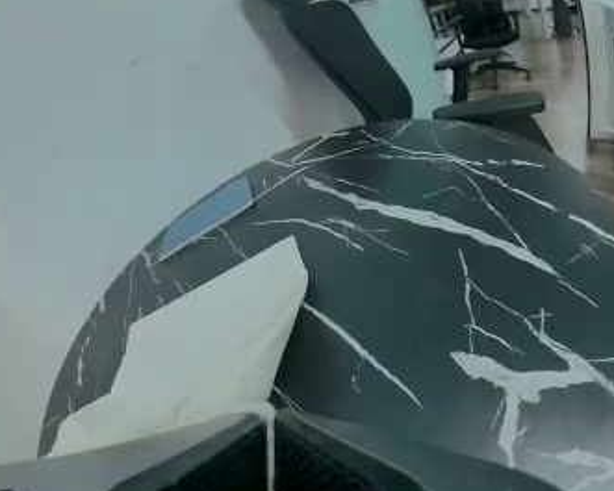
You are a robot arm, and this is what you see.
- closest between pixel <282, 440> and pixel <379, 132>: pixel <282, 440>
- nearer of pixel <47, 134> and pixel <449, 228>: pixel <449, 228>
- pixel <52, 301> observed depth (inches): 18
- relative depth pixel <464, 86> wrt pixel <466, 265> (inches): 30
